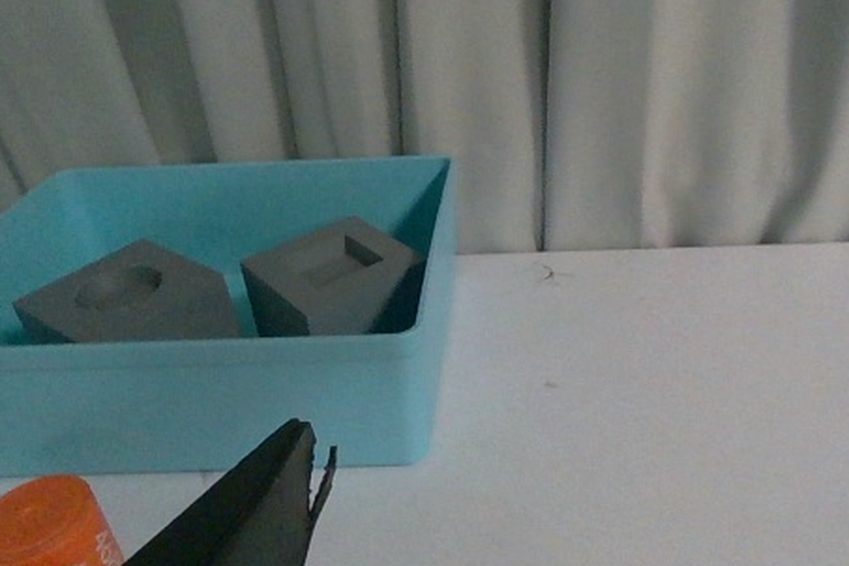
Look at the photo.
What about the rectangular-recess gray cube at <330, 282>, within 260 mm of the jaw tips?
No.
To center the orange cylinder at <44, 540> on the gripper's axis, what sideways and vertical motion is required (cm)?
20.8 cm left, 18.5 cm down.
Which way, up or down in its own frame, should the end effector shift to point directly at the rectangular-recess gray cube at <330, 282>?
Down.
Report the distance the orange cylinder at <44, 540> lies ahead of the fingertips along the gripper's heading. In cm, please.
13.0 cm.
